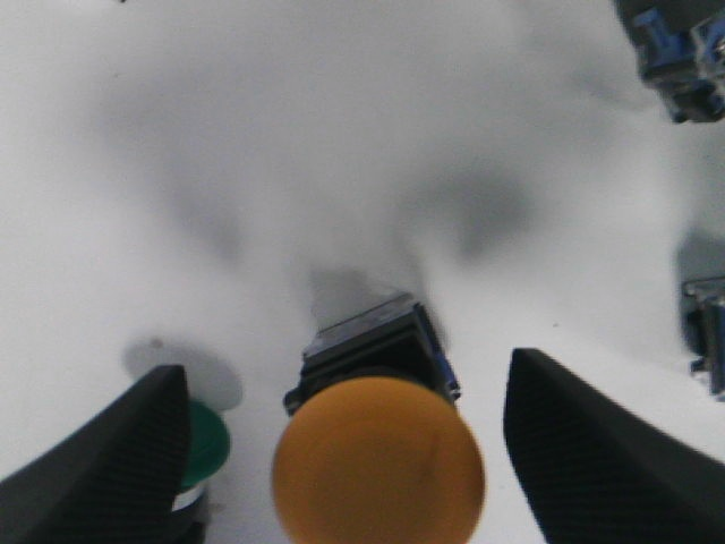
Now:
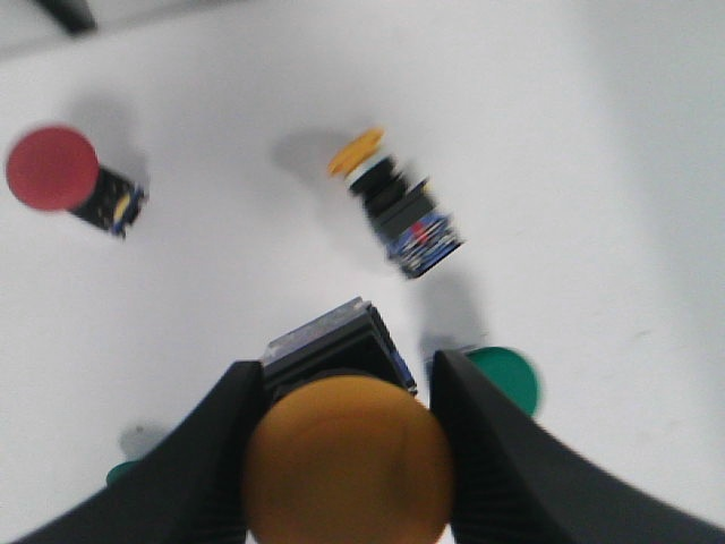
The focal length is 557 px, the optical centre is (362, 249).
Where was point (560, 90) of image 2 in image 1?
out of view
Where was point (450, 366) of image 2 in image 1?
on the gripper
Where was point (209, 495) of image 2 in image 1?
on the gripper
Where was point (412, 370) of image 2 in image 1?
[645, 297]
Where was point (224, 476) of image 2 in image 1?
on the gripper
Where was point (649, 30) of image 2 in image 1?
out of view
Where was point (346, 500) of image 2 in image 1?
moved
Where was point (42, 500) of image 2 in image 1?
[18, 425]
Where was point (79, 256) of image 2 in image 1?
[49, 31]
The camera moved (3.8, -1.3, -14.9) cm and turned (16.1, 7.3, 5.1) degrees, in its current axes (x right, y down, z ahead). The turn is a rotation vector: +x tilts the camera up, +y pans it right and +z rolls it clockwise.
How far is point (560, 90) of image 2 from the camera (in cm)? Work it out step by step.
Same point in image 1: out of view, so can't triangulate
Depth ≈ 34.7 cm
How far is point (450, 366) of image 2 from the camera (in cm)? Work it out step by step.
Same point in image 1: it moves with the camera, so can't triangulate
Depth ≈ 10.5 cm
